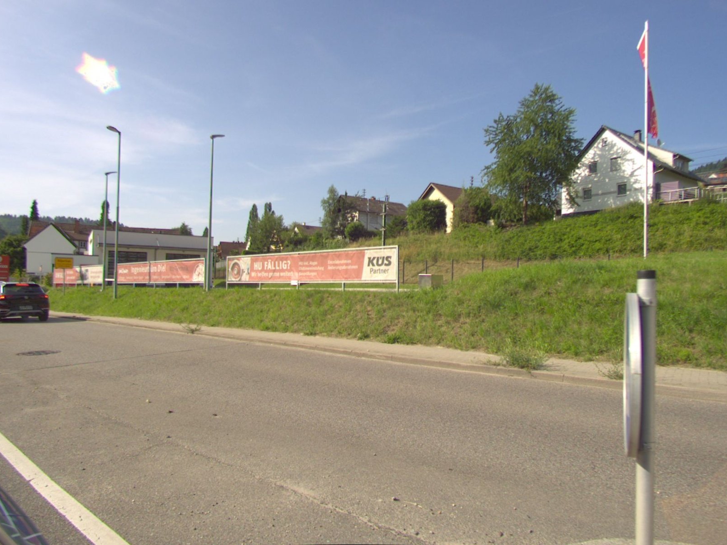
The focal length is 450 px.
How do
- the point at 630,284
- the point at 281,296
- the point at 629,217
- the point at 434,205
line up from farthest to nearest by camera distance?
the point at 434,205 → the point at 629,217 → the point at 281,296 → the point at 630,284

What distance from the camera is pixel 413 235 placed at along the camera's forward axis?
187ft

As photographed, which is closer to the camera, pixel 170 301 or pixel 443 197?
pixel 170 301

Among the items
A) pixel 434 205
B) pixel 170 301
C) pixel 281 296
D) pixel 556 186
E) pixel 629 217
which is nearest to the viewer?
pixel 281 296

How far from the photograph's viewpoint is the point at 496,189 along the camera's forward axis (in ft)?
154

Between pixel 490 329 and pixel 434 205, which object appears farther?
pixel 434 205

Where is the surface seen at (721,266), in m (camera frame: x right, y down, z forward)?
(6.83, -0.11, 8.79)

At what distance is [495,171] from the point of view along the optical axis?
45493 mm

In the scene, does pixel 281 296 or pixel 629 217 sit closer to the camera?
pixel 281 296

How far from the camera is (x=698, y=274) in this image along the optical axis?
28.4ft

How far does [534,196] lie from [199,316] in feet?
145

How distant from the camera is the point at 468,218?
55.7 meters

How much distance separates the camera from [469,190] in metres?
57.8

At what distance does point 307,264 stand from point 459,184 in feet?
194

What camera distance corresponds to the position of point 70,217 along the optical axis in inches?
2924

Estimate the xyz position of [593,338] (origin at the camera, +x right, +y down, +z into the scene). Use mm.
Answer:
(3914, 1094, 7806)

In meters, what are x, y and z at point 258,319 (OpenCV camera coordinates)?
(-2.52, 1.09, 10.84)

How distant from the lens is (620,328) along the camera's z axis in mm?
7941

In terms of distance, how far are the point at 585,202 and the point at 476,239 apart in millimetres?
12809

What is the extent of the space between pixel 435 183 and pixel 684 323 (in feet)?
205

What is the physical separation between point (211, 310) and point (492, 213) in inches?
1966

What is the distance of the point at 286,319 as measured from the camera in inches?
413

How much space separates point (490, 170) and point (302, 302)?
1650 inches
